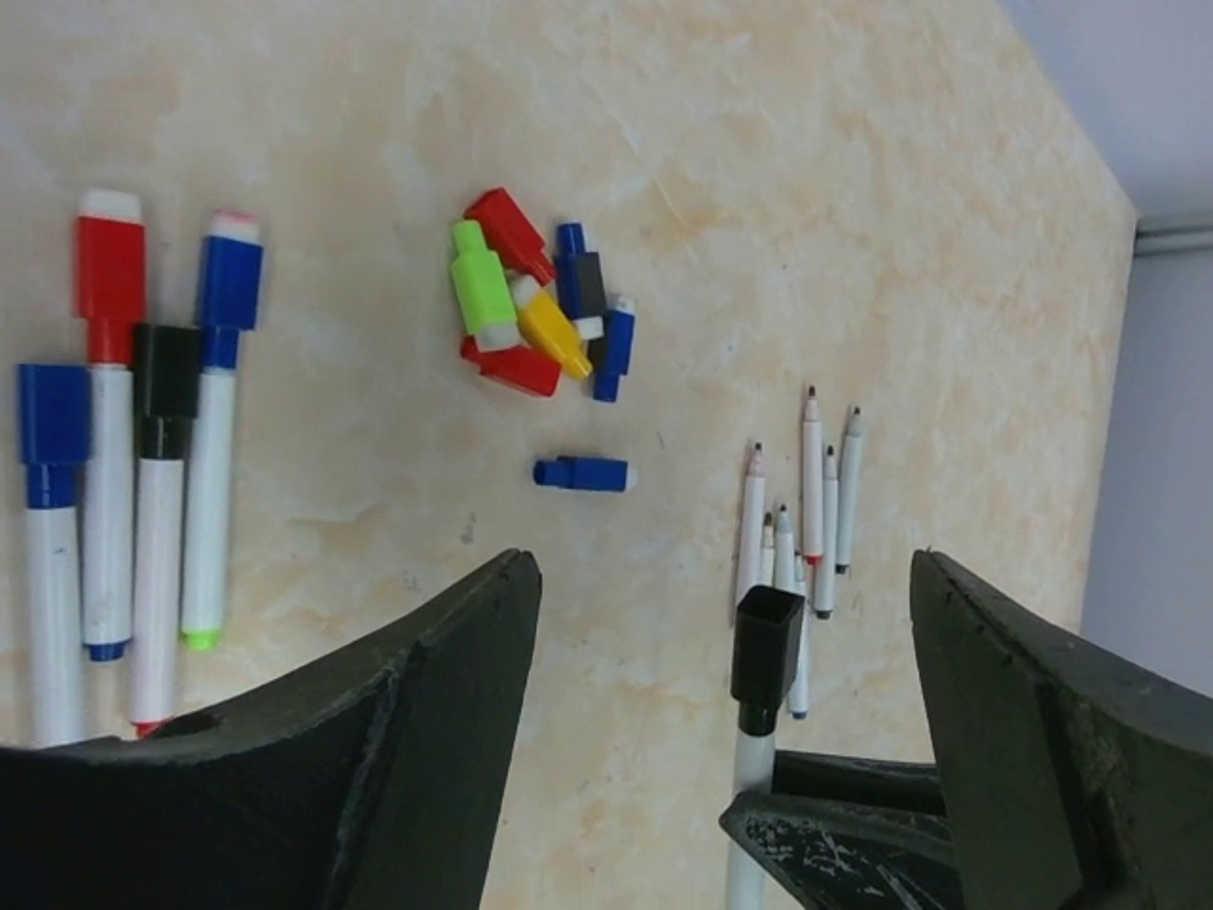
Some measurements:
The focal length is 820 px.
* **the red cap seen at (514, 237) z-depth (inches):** 10.5
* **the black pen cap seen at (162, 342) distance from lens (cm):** 19.8
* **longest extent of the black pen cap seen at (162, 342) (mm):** 33
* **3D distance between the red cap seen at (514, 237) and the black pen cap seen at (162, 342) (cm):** 10.7
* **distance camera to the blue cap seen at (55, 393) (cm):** 18.3
